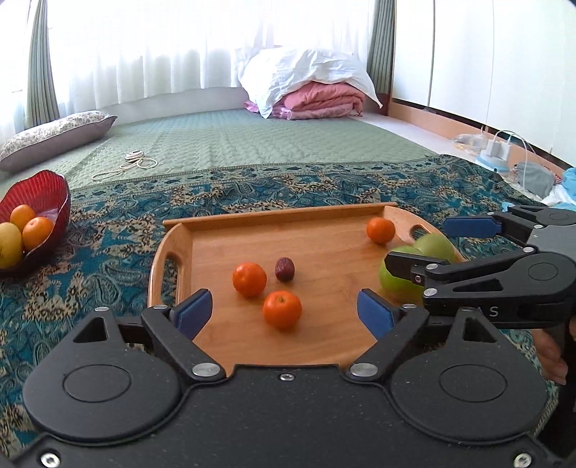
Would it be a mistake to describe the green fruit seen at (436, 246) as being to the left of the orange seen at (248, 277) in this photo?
yes
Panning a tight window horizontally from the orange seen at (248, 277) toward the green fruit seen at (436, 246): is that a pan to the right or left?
right
